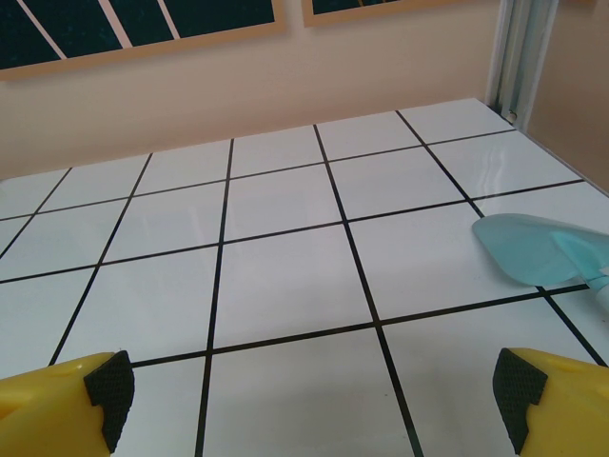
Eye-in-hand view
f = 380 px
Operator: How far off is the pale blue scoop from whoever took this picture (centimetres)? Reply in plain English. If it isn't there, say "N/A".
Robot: Around 21.8 cm.
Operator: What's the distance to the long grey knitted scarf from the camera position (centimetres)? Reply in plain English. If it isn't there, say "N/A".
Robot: N/A
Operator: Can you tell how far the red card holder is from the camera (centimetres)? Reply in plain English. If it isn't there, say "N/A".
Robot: N/A
